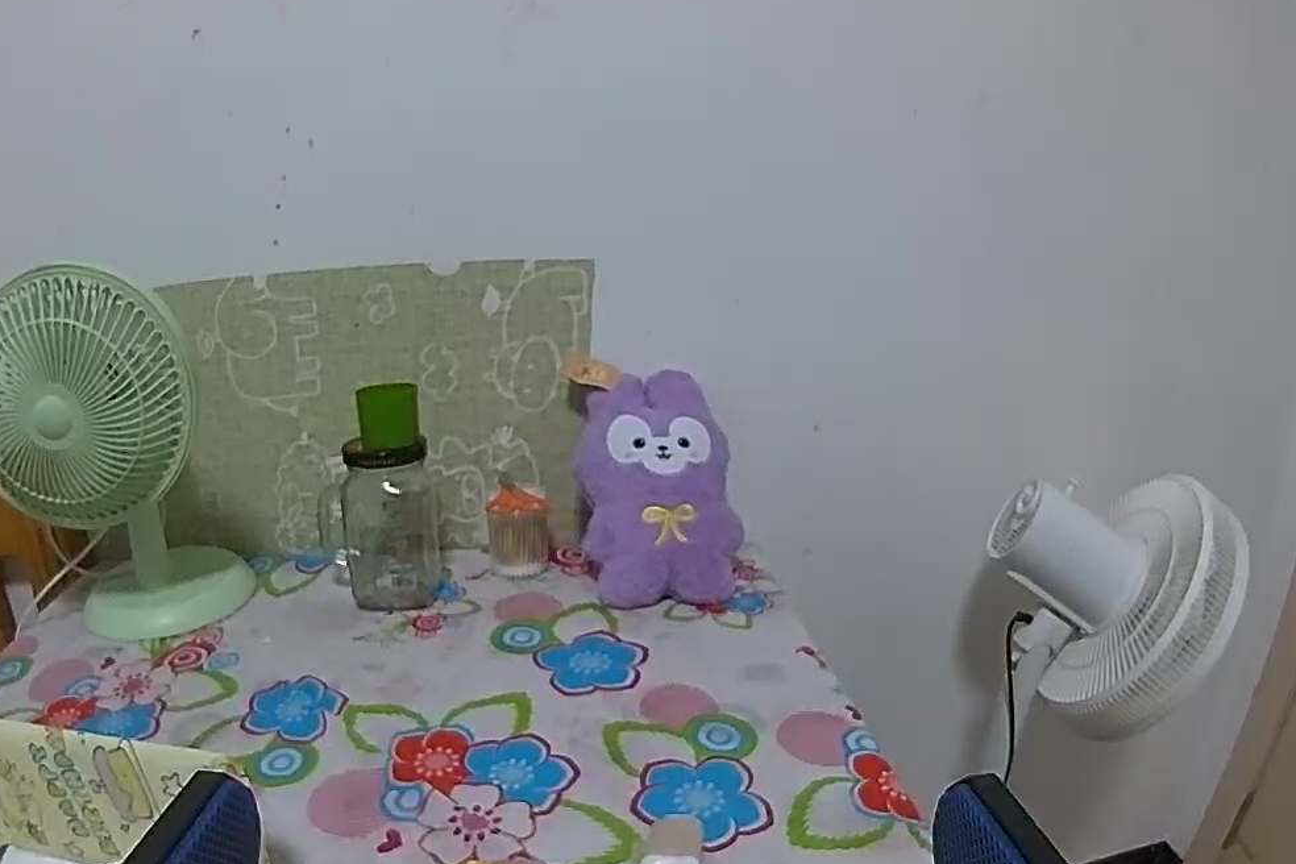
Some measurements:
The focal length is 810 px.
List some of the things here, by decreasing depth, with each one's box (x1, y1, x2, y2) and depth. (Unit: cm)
- purple plush toy: [573, 370, 744, 608], 68.7 cm
- white fan: [988, 475, 1249, 739], 65.2 cm
- glass jar: [320, 439, 443, 611], 65.0 cm

